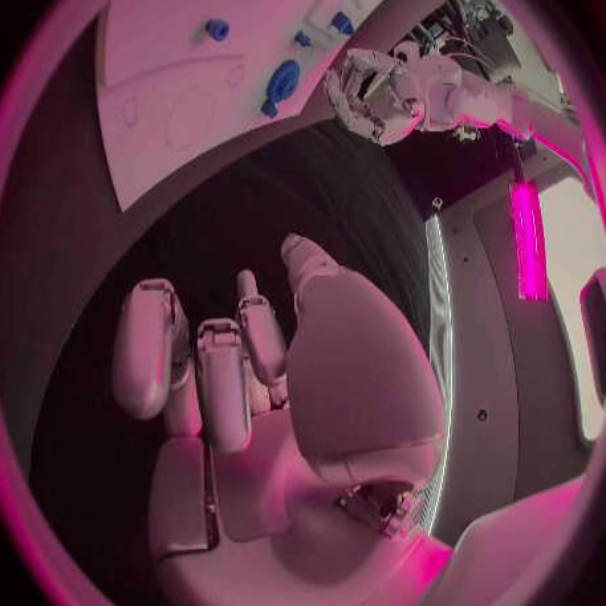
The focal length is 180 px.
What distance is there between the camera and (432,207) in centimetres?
249.8

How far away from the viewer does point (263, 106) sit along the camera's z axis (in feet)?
0.676

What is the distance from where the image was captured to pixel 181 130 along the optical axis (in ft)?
0.407

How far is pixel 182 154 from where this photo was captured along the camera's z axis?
15.2cm
